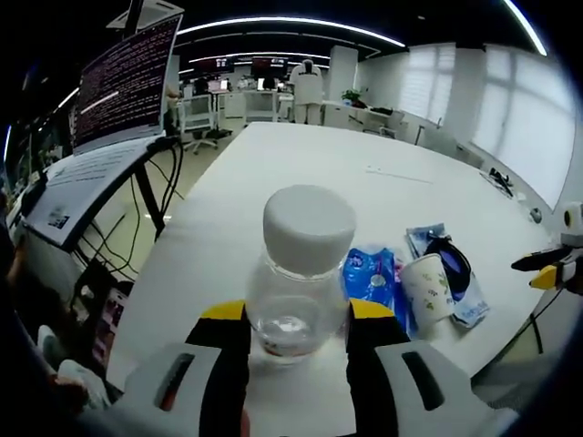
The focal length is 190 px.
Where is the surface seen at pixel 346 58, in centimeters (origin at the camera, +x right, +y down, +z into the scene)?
(150.4, -492.3, 433.1)

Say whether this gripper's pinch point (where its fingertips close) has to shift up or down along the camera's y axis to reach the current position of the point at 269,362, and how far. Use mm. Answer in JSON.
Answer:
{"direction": "down", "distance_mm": 99}

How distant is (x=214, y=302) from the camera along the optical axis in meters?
0.20

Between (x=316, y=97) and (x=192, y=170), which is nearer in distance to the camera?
(x=192, y=170)

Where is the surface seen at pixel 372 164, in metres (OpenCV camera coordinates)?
(0.250, -0.179, 0.601)

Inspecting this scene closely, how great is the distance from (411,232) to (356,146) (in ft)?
1.80

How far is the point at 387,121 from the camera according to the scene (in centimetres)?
286.5

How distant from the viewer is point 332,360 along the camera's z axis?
16.0 cm

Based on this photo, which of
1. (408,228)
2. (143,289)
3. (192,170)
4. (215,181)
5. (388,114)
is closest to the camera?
(143,289)

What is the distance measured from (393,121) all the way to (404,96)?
1.40 m

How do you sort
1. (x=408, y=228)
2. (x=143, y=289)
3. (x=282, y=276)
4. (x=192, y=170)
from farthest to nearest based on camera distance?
(x=192, y=170), (x=408, y=228), (x=143, y=289), (x=282, y=276)

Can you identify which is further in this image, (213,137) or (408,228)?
(213,137)

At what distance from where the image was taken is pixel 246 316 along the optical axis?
8.7 cm

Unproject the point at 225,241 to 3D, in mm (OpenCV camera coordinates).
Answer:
(-112, 38, 281)

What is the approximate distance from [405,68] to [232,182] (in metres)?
5.02

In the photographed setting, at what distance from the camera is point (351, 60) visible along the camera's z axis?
14.490ft

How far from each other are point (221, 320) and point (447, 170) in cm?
108.4

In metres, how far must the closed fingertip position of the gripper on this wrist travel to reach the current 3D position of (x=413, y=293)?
0.16

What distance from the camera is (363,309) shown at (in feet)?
0.28

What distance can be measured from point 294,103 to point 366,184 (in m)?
2.57

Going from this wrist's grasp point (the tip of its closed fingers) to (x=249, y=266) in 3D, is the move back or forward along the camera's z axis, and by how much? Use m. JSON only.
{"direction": "forward", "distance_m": 0.127}

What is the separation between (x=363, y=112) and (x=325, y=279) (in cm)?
375.6

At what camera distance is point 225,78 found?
103.84 inches

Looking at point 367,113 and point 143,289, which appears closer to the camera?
point 143,289

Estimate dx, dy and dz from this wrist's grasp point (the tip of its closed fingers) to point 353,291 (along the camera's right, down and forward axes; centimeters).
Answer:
(7.3, 4.4, 10.1)

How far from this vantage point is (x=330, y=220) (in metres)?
0.06

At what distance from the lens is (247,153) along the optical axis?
0.57 meters
